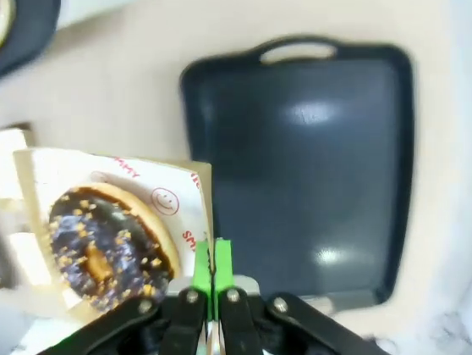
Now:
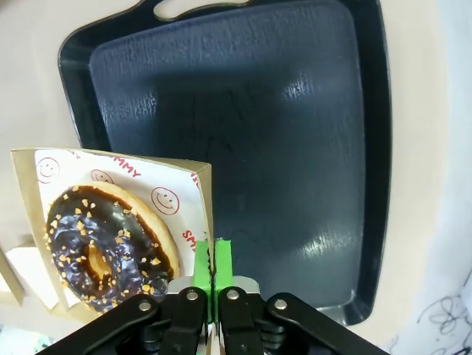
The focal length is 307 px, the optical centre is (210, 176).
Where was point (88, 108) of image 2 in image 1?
[194, 123]
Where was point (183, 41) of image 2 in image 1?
[275, 81]
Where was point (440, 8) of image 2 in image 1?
[451, 67]
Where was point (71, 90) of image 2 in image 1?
[184, 107]
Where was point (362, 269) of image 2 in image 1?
[386, 259]
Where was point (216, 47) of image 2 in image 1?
[299, 88]
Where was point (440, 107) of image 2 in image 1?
[446, 138]
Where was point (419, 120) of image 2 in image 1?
[431, 148]
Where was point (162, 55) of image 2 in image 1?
[259, 89]
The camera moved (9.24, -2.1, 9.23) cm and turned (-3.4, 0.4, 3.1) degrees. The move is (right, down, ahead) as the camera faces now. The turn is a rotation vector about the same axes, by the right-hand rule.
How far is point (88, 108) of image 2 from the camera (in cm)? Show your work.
Match in image 1: (194, 123)
Lens distortion: too large to triangulate
Depth by eye ≈ 28.0 cm
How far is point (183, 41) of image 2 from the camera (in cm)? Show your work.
Match in image 1: (275, 81)
Lens distortion: too large to triangulate
Depth by eye ≈ 25.0 cm
